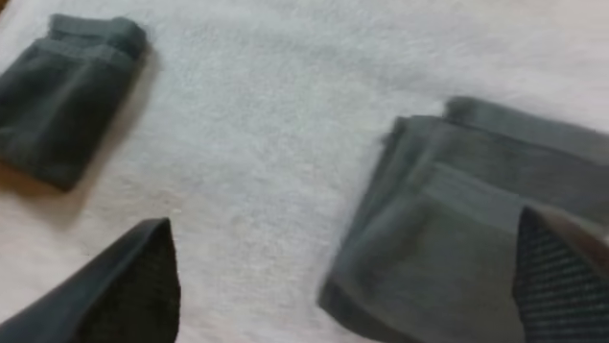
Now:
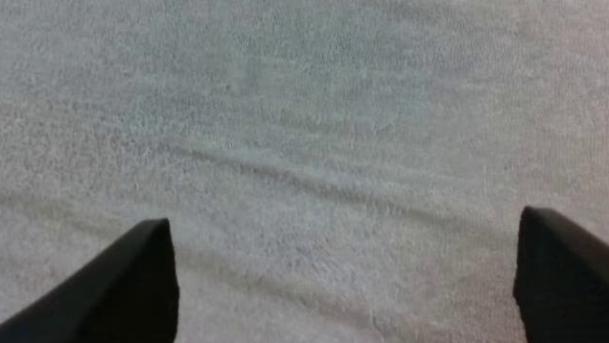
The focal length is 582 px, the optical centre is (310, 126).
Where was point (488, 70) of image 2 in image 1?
out of view
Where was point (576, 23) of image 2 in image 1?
out of view
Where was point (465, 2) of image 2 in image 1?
out of view
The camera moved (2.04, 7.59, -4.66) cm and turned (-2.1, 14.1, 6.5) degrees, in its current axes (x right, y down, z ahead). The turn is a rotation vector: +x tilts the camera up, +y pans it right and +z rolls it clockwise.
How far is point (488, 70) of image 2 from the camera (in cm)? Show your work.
In image 1: out of view, so can't triangulate
Estimated depth ≈ 39.9 cm
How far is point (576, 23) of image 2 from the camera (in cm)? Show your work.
In image 1: out of view, so can't triangulate
Estimated depth ≈ 39.6 cm
